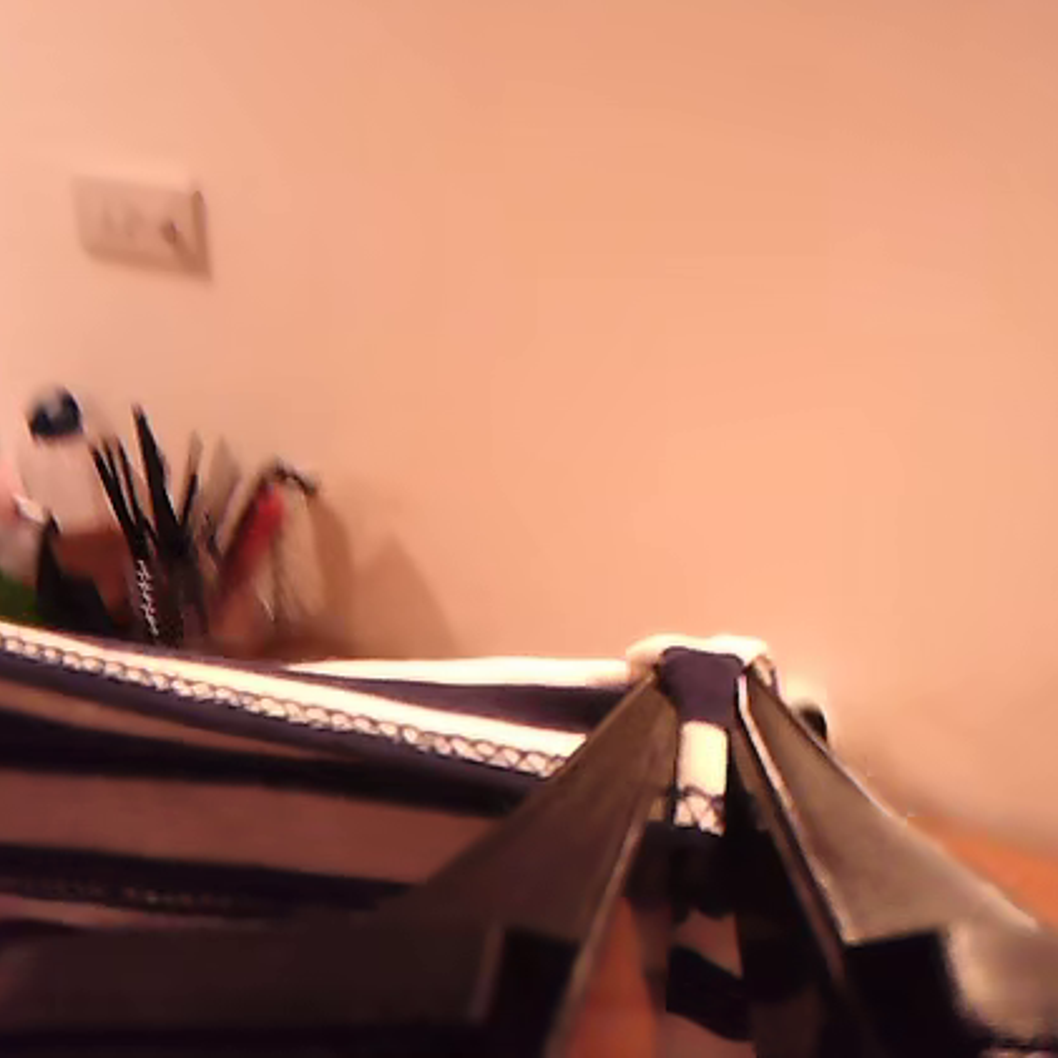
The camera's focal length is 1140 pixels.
Question: Edge to edge, how wide is the switch plate seen at (141,222)? [m]
Answer: 0.086 m

Question: Please tell me the depth of the switch plate seen at (141,222) as seen from the camera. [m]
Answer: 1.126 m

